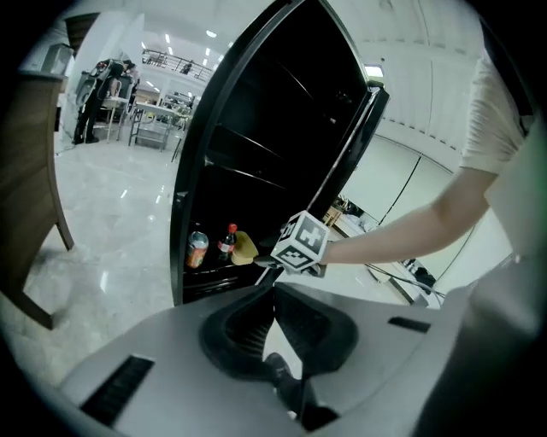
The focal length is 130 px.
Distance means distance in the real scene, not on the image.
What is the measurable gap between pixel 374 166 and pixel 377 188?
0.554 meters

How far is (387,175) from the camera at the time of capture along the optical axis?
7.517 feet

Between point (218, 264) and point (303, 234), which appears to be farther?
point (218, 264)

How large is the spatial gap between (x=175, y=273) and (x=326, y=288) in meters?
1.169

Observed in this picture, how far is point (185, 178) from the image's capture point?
6.87 inches

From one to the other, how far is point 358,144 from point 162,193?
1.437 metres

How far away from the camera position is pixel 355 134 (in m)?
0.316

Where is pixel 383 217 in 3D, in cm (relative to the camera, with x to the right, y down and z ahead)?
(244.3, -3.2, 236.4)

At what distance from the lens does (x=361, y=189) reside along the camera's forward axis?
2.705 metres

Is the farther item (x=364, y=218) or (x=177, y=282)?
(x=364, y=218)

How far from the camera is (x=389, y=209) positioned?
2.272 meters

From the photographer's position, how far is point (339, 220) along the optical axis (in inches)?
113.34

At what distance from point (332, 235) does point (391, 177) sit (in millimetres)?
1949

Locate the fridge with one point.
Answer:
(255, 127)

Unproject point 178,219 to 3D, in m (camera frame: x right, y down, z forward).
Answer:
(-0.174, 0.002, 0.206)

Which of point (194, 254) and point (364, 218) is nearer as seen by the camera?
point (194, 254)

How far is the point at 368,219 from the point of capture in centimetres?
261.0

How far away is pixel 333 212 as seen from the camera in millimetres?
2608
